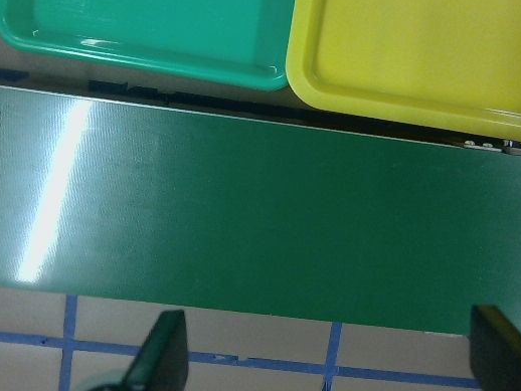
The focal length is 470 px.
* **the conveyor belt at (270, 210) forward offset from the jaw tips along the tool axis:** 19.7 cm
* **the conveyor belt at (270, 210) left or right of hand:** left
